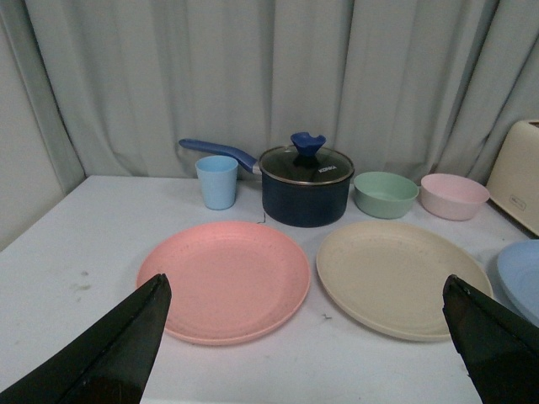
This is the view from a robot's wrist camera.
A gripper closing on the pale blue cup needs an opening of about 2.5 in.
The span of the pale blue cup along its longest direction is 4.0 in.
